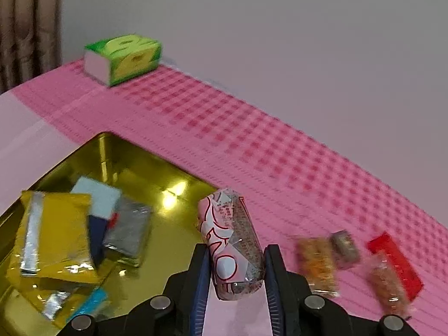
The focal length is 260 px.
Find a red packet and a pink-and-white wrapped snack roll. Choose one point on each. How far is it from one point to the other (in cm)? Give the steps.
Red packet: pixel (395, 264), depth ≈ 31.5 cm
Pink-and-white wrapped snack roll: pixel (232, 249), depth ≈ 11.5 cm
Gap across the image ≈ 24.2 cm
Depth gap = 31.5 − 11.5 = 20.0 cm
Distance = √(gap across the image² + depth gap²) = √(24.2² + 20.0²) = 31.4 cm
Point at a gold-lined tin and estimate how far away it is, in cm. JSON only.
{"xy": [135, 159], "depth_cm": 28.9}
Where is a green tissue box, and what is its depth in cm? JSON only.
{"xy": [124, 58], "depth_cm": 40.8}
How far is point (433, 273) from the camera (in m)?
0.337
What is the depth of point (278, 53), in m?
0.427
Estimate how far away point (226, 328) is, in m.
0.220
